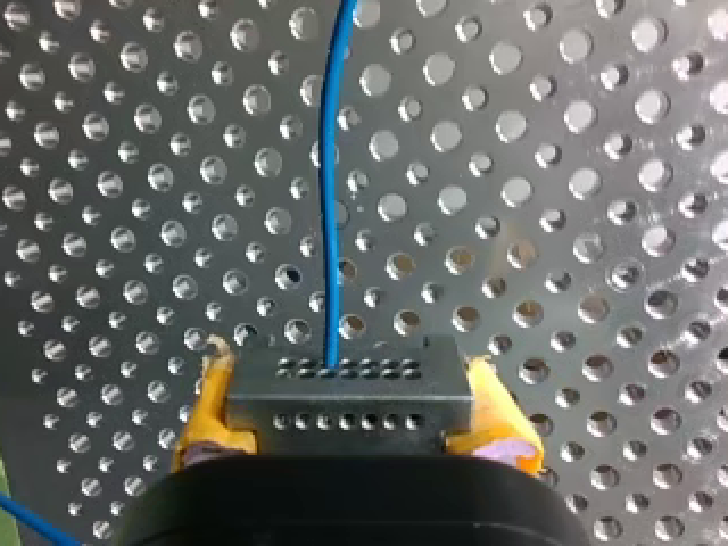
Q1. Given 4 inches, is the perforated metal table at <592, 226> nearer the camera than that? (Y/N)
A1. N

Q2. Estimate the distance that separates point <149, 153> and the perforated metal table at <592, 226>. I need it in inches.
A2. 5.9 inches

Q3. Tell me the distance between point <569, 221> and point <117, 433>. I need it in inches.
A3. 7.5 inches

